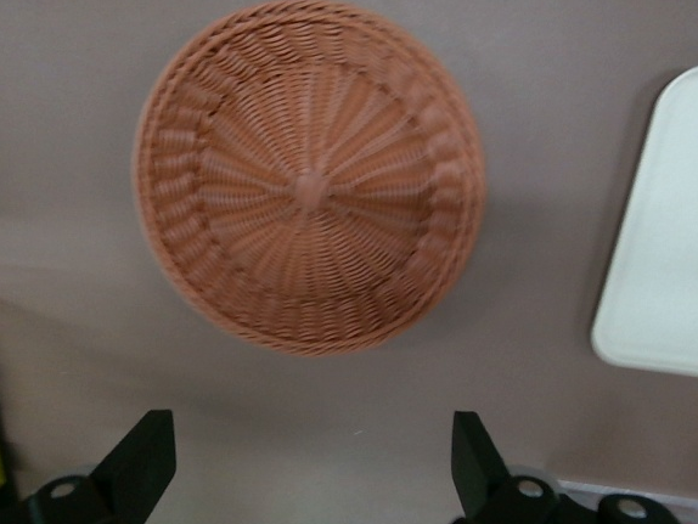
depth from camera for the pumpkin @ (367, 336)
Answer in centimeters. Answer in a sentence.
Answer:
I can't see the pumpkin here.
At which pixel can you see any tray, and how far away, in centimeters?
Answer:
(690, 247), 41.1 cm
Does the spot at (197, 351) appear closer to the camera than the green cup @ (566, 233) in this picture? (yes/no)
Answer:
The camera can't see the green cup from here.
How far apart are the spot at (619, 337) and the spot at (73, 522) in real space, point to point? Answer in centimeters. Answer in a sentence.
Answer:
The distance is about 46.8 cm.
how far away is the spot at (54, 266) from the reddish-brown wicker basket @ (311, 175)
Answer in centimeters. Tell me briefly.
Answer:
About 30.4 cm.
